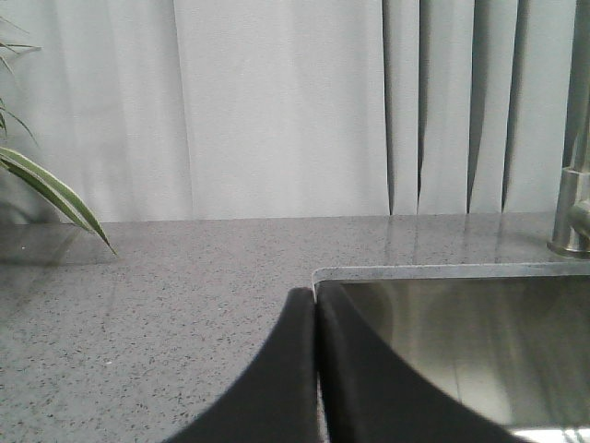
direct distance pixel (82, 254)–pixel (48, 41) (meters):
0.285
pixel (48, 41)/pixel (27, 360) farther from lens:
pixel (48, 41)
depth of pixel (359, 82) (meters):
0.600
3D distance between pixel (362, 215) and pixel (359, 82) (meters):
0.184
